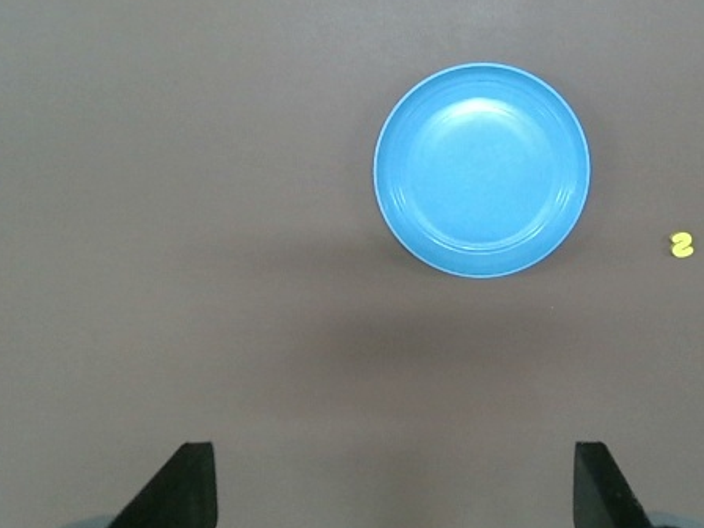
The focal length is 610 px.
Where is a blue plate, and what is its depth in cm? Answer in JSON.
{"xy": [481, 170], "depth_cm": 57.4}
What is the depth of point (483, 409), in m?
0.63
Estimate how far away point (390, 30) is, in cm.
55.9
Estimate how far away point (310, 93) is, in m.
0.57
